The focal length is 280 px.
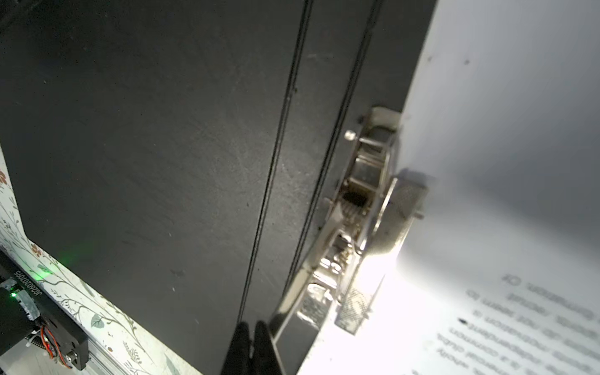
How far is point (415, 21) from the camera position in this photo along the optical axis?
8.2 cm

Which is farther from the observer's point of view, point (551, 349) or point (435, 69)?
point (551, 349)

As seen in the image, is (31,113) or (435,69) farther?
(31,113)

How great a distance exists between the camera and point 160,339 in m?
0.207

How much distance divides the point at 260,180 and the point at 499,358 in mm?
102

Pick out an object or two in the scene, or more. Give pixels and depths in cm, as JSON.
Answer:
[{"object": "metal clip", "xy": [367, 201], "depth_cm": 10.5}, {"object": "files", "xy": [519, 150], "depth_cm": 8.6}]

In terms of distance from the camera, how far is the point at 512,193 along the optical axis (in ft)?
0.299

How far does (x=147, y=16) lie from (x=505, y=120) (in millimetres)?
129

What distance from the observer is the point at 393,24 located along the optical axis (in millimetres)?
83

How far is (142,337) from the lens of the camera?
22.3 cm

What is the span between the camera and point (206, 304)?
167 mm

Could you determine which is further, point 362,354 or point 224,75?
point 362,354

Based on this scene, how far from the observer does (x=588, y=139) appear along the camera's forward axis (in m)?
0.081

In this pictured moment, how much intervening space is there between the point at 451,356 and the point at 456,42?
10.3 centimetres

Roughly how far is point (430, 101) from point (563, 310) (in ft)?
0.229

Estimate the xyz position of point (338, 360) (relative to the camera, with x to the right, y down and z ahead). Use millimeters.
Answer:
(17, 76, 142)

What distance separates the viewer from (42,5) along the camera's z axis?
12.3cm

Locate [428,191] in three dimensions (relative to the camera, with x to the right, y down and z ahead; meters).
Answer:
(0.040, 0.001, 0.098)
